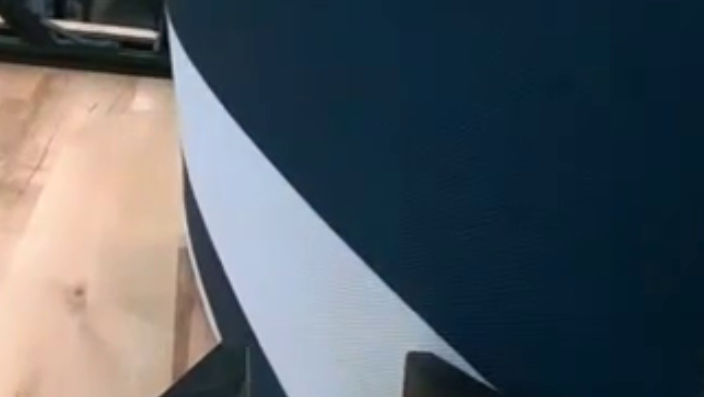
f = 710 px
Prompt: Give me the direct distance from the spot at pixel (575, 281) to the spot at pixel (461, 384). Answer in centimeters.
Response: 1.9 cm.

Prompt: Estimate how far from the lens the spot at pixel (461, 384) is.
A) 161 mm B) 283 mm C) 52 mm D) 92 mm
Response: D)

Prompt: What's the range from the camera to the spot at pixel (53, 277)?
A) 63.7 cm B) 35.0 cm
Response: B)

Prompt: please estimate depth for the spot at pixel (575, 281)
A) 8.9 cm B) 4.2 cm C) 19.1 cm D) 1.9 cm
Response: A)

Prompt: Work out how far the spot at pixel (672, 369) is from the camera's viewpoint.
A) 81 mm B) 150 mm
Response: A)

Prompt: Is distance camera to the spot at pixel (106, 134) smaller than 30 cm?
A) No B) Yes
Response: A)

